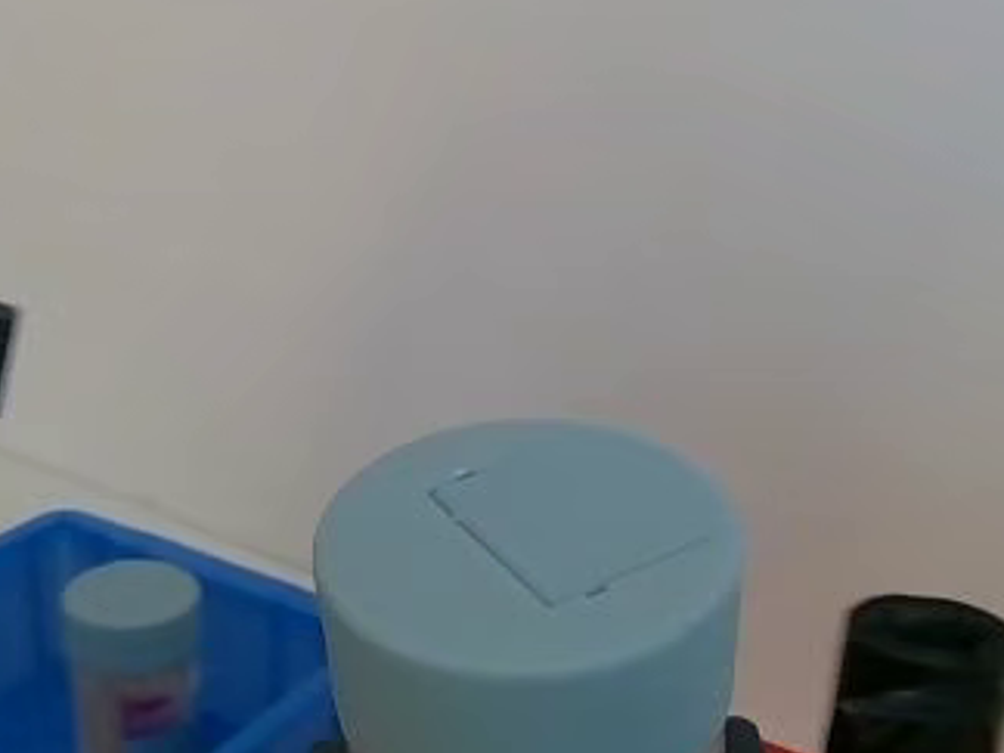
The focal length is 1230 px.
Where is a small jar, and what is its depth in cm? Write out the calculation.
Position in the image: (131, 673)
Endpoints: (69, 680), (199, 680)
Size in the image = 199 - 69 = 130 px
True size ≈ 4.7 cm
Depth = focal length * true size / size in the image = 1230 * 4.7 / 130 = 44.5 cm
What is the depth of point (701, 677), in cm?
12.2
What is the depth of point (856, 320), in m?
0.46
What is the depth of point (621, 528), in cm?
12.9
